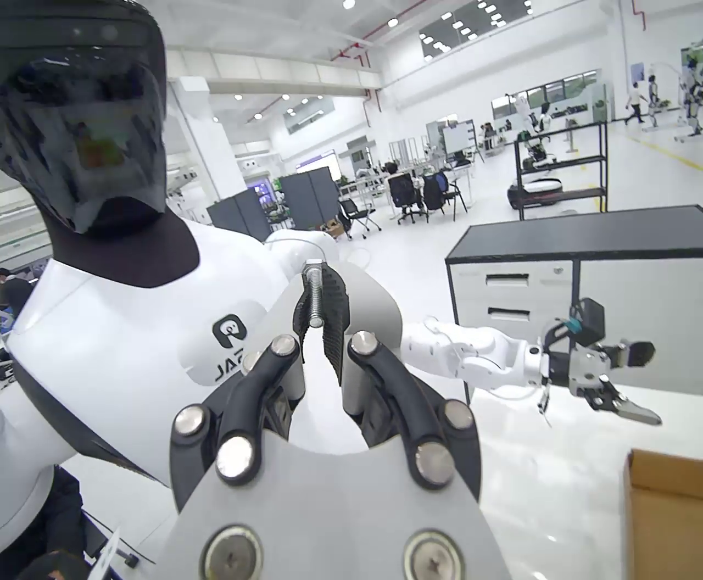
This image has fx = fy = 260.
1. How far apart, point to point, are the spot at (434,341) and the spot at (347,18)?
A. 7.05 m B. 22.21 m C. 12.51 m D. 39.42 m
A
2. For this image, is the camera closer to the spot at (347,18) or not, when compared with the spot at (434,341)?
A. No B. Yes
A
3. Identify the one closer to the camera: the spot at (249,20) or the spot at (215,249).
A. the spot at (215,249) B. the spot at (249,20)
A
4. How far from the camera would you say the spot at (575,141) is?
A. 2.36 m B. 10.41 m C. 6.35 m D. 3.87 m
D
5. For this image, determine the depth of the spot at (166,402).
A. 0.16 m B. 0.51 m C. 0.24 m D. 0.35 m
C
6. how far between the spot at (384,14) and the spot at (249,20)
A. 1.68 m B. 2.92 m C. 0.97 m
B
